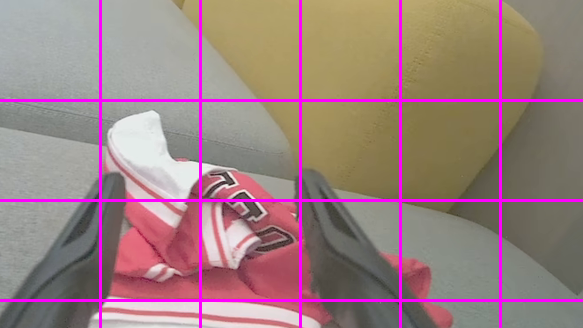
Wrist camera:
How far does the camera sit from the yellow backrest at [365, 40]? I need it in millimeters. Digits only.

731

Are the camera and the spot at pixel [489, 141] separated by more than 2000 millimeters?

No

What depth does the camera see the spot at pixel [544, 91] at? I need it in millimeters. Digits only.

838

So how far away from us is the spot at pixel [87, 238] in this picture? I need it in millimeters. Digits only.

77

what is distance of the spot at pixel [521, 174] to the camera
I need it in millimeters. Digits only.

843

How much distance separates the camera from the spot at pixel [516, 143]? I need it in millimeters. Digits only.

858

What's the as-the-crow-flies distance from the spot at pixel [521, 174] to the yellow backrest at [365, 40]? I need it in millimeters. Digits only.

375

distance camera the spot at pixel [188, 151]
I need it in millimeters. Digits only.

604

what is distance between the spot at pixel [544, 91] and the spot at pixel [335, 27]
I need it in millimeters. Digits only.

382

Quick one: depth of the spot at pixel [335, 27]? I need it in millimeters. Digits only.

793

